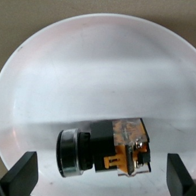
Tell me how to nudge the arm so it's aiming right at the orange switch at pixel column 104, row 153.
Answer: 0.0 inches right, then 0.3 inches up
